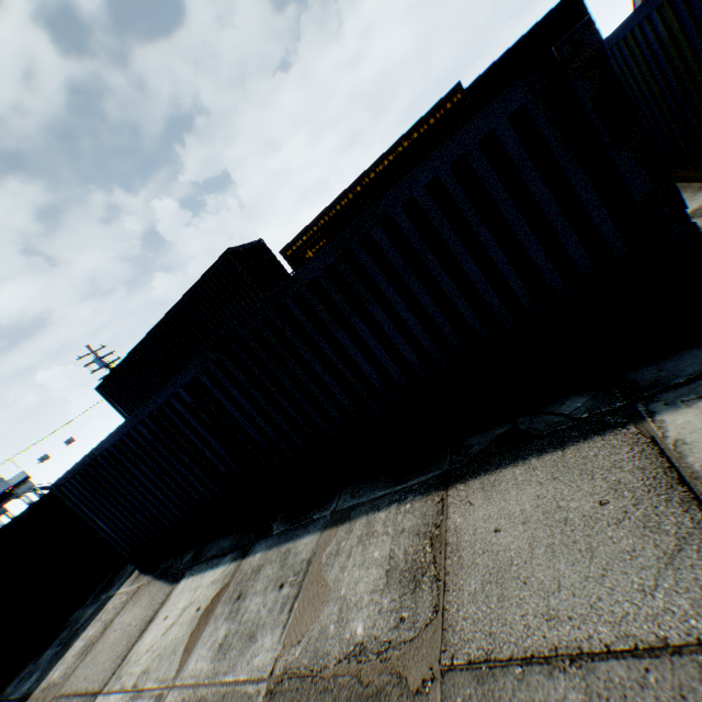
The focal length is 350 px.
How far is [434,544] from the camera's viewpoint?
11.5 ft

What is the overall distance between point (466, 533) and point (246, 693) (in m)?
2.73

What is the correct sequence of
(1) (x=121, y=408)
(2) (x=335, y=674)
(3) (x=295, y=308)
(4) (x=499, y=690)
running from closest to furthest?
(4) (x=499, y=690) < (2) (x=335, y=674) < (3) (x=295, y=308) < (1) (x=121, y=408)

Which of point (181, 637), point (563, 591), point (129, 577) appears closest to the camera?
point (563, 591)

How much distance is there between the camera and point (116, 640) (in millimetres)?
6445

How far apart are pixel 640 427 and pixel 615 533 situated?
42.1 inches

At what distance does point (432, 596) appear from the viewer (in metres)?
3.06

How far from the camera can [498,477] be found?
367 cm

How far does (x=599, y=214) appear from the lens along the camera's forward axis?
3.30 meters

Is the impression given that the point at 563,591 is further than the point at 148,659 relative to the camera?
No

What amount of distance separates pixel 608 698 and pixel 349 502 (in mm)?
3554

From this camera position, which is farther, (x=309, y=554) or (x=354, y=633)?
(x=309, y=554)

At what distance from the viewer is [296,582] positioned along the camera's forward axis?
4414 mm

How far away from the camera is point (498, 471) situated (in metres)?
3.75

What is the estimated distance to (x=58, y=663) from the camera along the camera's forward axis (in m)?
7.36

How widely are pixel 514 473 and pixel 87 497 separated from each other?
30.8 feet

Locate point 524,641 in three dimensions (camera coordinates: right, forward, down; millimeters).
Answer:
(1164, 2350, 1942)

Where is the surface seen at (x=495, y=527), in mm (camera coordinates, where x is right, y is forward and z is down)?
(1321, 3215, 1612)

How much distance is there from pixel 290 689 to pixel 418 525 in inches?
73.5

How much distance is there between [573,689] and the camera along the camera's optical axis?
201 cm

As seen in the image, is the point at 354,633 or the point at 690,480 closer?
the point at 690,480

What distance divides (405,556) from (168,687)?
360 cm

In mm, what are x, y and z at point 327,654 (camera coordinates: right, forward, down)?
(-220, 3268, 2823)
